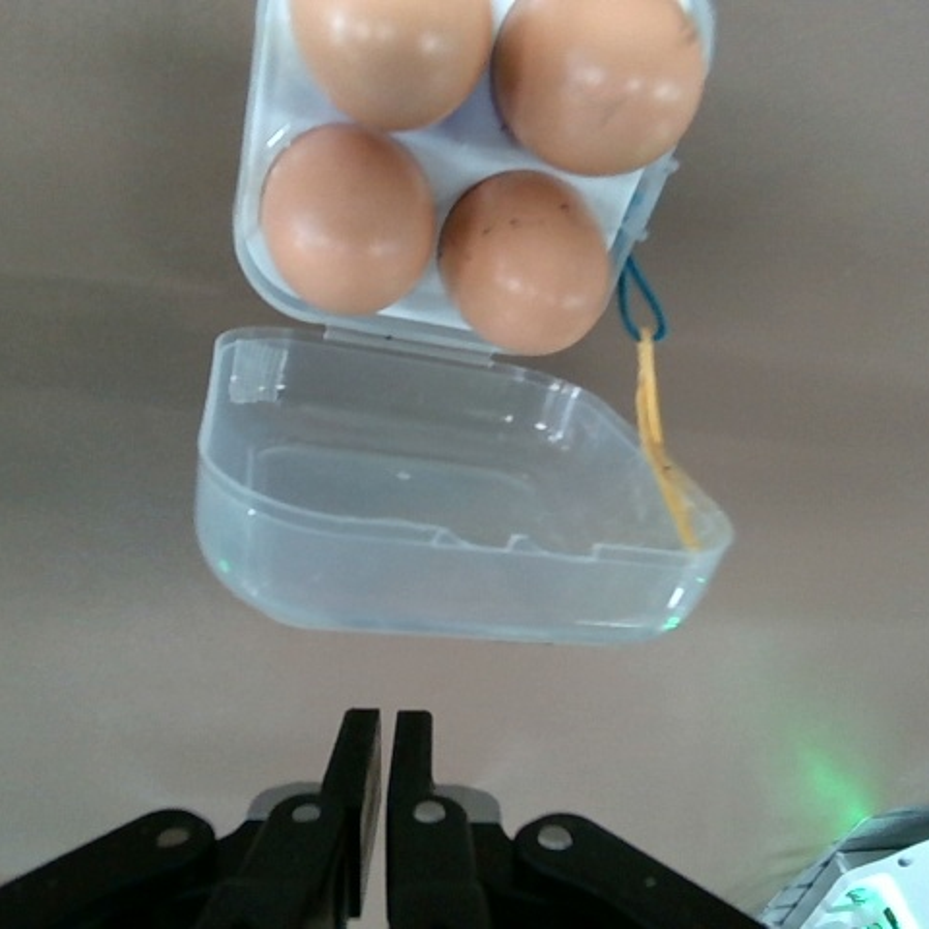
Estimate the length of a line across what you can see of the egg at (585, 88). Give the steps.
Physical span: about 4.6 cm
Endpoints: (494, 88), (701, 88)
Apparent span = 701 - 494 = 207 px
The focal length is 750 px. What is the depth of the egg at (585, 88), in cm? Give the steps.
Distance from the camera = focal length * physical span / apparent span = 750 * 4.6 / 207 = 16.7 cm
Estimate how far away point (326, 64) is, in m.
0.154
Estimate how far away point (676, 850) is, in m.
0.561
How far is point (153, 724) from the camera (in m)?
0.358
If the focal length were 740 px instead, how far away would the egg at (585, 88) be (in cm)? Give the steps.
Distance from the camera = focal length * physical span / apparent span = 740 * 4.6 / 207 = 16.4 cm
